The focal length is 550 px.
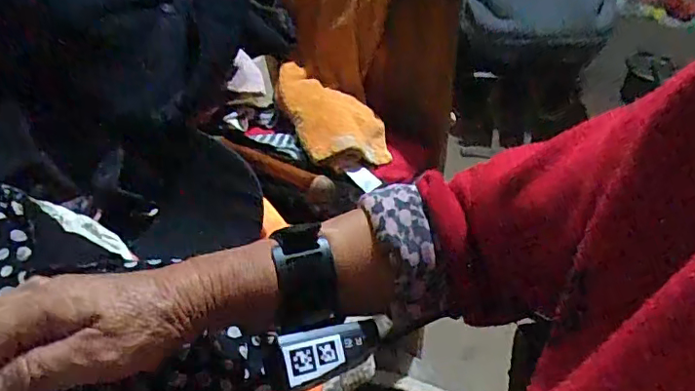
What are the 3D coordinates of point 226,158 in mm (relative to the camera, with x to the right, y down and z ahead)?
(-115, -35, 525)

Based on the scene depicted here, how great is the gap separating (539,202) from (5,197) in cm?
41.1

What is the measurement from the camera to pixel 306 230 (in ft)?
1.12

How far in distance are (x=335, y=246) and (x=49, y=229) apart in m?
0.24

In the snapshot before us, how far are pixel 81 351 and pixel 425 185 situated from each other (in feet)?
0.73

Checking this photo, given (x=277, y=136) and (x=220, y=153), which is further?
(x=277, y=136)

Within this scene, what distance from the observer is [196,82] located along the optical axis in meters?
0.64

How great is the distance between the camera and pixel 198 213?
517mm

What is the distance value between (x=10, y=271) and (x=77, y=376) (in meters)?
0.18

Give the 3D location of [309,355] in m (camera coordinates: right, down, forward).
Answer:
(-0.022, 0.094, 0.325)

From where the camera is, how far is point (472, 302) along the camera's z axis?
1.194 feet

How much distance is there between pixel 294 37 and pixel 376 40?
11.5 cm

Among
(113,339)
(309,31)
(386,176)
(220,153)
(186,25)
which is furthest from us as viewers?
(309,31)

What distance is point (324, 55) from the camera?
30.22 inches

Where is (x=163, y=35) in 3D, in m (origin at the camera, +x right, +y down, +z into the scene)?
(-0.194, -0.169, 0.580)

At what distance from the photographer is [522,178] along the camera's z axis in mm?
325

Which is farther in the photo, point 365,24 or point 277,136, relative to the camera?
point 365,24

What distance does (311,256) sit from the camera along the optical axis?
33.3 centimetres

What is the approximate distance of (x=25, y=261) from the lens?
1.333 ft

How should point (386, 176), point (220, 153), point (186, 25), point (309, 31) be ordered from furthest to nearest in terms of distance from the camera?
point (309, 31) > point (386, 176) > point (186, 25) > point (220, 153)

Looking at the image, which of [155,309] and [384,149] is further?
[384,149]

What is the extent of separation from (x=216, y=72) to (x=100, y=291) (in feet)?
1.36

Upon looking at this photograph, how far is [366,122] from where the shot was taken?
66.7cm
